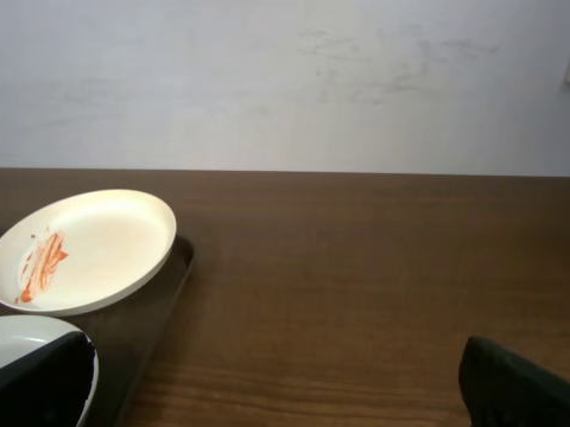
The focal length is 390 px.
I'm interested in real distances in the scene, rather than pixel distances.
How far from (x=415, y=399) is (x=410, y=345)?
4.8 centimetres

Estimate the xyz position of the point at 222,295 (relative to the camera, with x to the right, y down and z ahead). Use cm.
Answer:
(-6.0, 7.9, 36.6)

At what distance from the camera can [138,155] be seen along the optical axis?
0.633 meters

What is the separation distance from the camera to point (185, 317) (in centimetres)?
34.1

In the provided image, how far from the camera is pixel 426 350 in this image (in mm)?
307

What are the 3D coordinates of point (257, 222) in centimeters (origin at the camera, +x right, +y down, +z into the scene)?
(-3.5, 1.1, 48.4)

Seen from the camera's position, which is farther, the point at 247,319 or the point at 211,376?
the point at 247,319

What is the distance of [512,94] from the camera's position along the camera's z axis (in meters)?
0.541

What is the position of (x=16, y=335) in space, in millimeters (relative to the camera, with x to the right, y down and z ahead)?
(-215, 97, 299)

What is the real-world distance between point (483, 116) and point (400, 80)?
5.28 inches

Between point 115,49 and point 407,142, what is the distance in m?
0.455

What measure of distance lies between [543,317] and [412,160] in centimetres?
31.5

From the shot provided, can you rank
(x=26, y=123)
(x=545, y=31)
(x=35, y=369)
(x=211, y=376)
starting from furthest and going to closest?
1. (x=26, y=123)
2. (x=545, y=31)
3. (x=211, y=376)
4. (x=35, y=369)

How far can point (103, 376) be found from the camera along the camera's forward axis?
0.937 ft

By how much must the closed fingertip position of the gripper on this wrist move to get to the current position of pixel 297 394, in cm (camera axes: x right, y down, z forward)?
(1.2, 9.5, 17.9)

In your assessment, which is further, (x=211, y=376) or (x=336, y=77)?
(x=336, y=77)

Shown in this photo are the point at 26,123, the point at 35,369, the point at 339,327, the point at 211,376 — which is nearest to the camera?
the point at 35,369

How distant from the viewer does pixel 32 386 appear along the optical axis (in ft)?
0.235

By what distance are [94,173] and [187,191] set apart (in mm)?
186

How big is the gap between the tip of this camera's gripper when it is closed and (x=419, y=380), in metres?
0.232

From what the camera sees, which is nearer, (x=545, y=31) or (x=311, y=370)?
(x=311, y=370)

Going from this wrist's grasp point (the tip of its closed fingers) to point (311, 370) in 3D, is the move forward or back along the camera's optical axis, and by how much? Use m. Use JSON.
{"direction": "forward", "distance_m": 0.197}

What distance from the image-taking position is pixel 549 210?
0.504m

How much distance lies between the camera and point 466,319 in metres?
0.337

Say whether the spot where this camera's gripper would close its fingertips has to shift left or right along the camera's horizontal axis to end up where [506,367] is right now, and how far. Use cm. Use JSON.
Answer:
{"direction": "right", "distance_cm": 4.7}

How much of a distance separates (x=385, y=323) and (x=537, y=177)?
0.422 meters

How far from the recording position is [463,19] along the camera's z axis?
50.1cm
